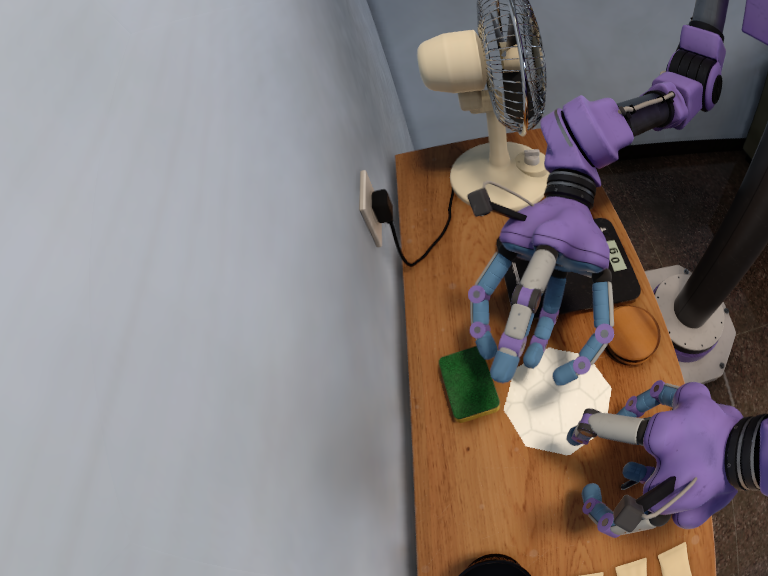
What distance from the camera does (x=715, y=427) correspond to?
0.650 feet

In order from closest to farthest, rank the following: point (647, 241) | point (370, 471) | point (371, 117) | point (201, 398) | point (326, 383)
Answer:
point (201, 398) < point (326, 383) < point (370, 471) < point (371, 117) < point (647, 241)

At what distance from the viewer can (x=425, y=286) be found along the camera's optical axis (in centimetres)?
63.4

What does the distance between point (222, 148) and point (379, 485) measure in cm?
35.1

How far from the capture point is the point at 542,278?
31.5cm

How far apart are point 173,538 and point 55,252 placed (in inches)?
4.50

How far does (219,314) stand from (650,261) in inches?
66.64

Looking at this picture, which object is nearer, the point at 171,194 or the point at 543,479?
the point at 171,194

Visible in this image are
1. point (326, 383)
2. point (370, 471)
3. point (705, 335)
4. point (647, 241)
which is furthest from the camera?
point (647, 241)

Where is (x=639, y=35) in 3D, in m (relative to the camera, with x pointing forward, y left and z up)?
(1.077, -1.085, 1.072)

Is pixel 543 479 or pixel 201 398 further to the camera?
pixel 543 479

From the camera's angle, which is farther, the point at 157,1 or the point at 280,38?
the point at 280,38

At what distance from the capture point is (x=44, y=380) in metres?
0.078

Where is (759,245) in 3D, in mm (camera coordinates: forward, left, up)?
(618, -968, 110)

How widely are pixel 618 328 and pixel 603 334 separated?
0.163 meters

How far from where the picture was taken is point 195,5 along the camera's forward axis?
0.548 feet

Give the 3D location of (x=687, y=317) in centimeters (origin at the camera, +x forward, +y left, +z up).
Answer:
(99.4, -104.2, -10.1)

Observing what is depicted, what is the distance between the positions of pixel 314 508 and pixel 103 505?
0.166m

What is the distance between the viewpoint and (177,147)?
15.6cm

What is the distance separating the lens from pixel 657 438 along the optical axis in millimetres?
227

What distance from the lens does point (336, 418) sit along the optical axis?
295 millimetres

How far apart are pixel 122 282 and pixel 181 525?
0.099m

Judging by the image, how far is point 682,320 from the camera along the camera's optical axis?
1.025 metres
